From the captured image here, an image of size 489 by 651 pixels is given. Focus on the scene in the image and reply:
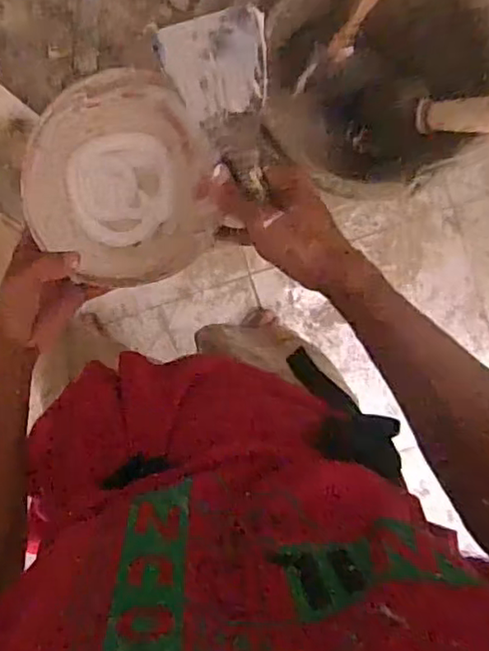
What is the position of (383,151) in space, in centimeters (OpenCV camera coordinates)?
(14.3, -19.7, 72.6)

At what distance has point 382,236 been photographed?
152.5cm

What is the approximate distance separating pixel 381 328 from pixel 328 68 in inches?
14.24

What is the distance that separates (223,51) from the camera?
1.391 feet

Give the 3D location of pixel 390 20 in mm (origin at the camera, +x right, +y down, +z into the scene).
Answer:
(140, -317, 666)

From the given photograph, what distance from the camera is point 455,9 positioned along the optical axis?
0.643 m

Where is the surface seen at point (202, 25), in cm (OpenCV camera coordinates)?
(-3.2, -21.0, 41.8)

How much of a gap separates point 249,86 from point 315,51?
28.1 cm

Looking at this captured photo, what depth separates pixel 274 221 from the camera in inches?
18.10

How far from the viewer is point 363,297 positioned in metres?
0.463

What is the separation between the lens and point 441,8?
647mm

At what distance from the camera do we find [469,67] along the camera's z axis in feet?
2.172

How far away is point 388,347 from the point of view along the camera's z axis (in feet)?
1.511

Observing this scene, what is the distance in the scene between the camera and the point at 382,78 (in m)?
0.697
